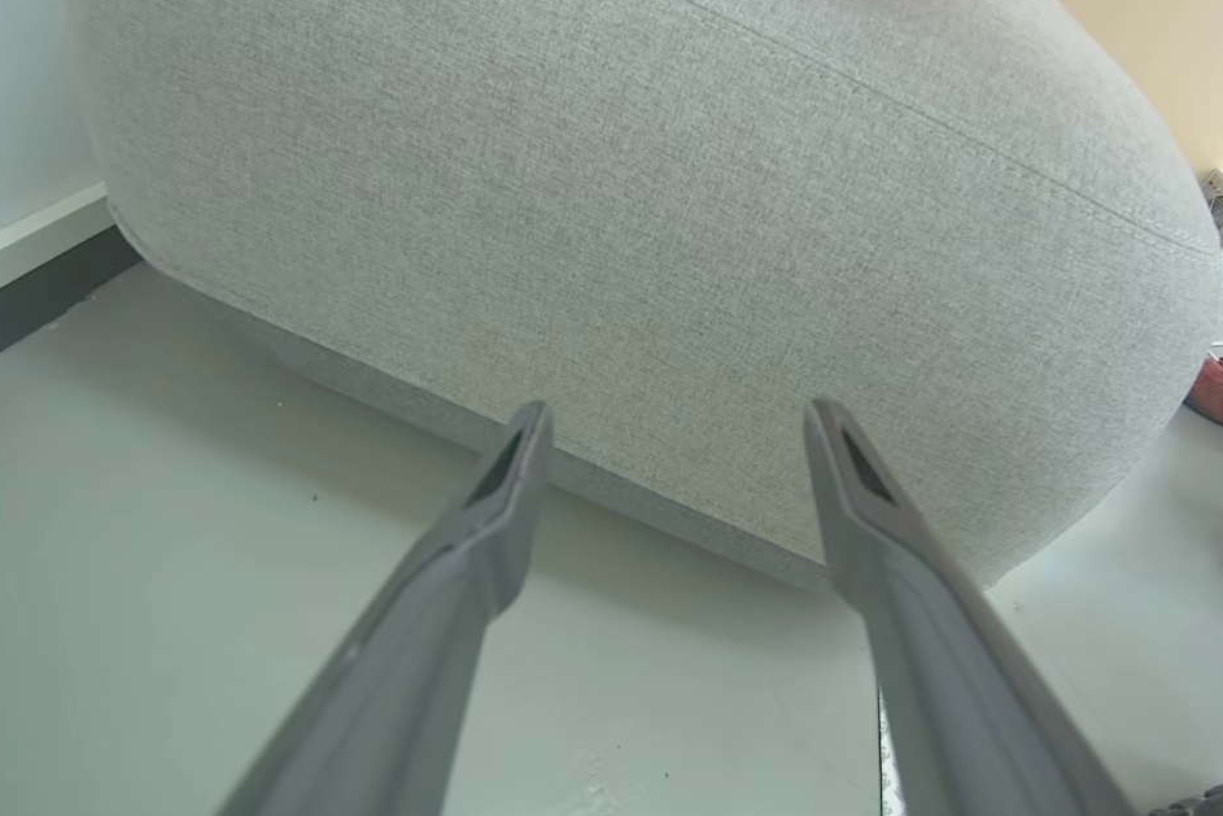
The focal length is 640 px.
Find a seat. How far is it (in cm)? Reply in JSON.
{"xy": [645, 206], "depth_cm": 24.1}
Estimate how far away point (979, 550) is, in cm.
30.5
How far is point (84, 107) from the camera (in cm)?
27.0
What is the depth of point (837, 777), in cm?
36.5
